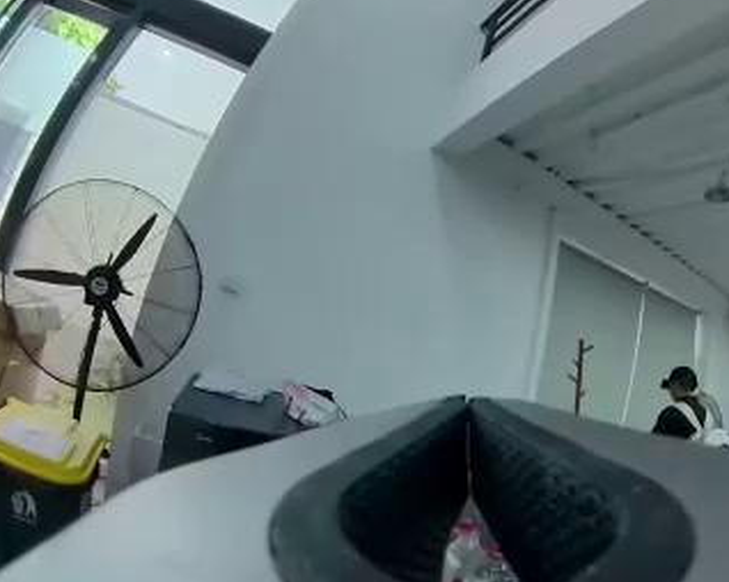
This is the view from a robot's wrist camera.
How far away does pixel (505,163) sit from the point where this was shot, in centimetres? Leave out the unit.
228
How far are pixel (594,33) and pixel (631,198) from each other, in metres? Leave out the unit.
2.03
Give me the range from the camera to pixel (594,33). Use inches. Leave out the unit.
33
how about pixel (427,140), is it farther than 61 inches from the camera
Yes
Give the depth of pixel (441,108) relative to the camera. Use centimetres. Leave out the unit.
216
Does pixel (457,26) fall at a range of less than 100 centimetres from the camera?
No
